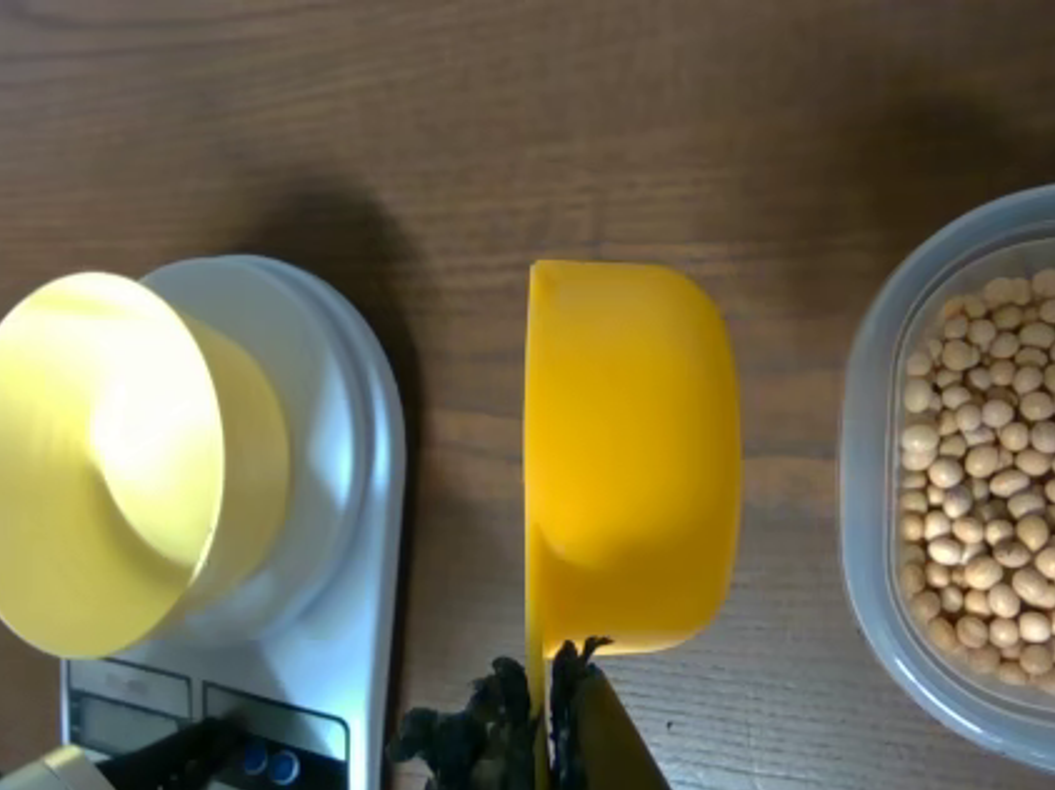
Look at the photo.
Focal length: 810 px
The width of the yellow scoop at (633, 416) is 3 centimeters.
In the depth comparison of the yellow scoop at (633, 416) and the scale at (278, 658), the closer one is the yellow scoop.
The span of the yellow scoop at (633, 416) along its longest direction is 5 centimeters.
